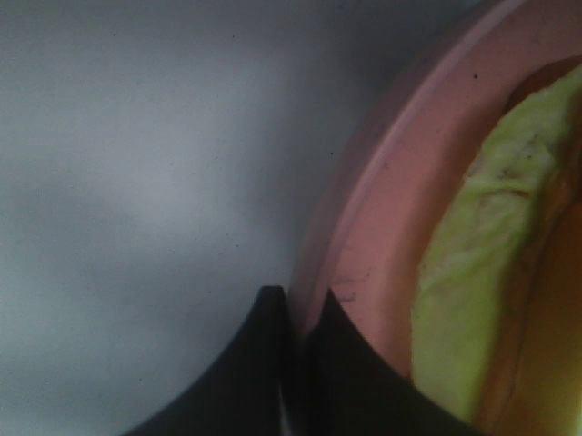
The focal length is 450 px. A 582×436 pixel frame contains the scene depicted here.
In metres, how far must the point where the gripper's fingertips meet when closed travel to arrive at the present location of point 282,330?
0.025

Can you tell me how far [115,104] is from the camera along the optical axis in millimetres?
187

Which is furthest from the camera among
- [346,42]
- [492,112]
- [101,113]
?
[346,42]

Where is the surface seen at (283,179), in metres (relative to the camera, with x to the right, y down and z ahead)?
(-0.004, -0.011, 0.229)

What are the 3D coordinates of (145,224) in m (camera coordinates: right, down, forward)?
(-0.065, 0.011, 0.203)

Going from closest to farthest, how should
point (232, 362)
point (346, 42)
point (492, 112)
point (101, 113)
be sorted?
1. point (232, 362)
2. point (492, 112)
3. point (101, 113)
4. point (346, 42)

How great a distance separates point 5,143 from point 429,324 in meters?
0.163

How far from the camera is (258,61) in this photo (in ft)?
0.688

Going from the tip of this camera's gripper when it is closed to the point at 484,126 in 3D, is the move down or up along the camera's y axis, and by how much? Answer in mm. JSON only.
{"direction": "up", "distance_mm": 49}

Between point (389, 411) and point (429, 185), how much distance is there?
5.6cm

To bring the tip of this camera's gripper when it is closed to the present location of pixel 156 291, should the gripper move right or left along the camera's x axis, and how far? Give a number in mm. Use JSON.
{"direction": "left", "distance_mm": 63}

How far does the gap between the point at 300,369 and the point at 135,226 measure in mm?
129

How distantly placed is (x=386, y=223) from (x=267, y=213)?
0.427ft

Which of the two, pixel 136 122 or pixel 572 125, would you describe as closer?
pixel 572 125

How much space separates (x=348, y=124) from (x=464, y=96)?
5.47 inches

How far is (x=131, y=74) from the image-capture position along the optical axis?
0.187m

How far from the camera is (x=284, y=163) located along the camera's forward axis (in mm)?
227

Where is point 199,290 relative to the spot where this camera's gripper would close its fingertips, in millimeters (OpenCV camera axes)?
(-45, 13, 102)

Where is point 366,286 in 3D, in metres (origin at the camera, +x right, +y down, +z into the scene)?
(0.018, 0.020, 0.108)

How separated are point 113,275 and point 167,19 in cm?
11.2

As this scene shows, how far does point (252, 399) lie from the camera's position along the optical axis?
0.225 feet

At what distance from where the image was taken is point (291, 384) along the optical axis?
0.097m

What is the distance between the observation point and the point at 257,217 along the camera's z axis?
0.746 feet

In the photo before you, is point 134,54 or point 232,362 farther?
point 134,54

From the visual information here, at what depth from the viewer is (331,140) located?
23.7 cm

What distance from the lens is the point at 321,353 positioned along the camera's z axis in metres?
0.084

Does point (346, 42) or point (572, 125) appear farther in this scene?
point (346, 42)
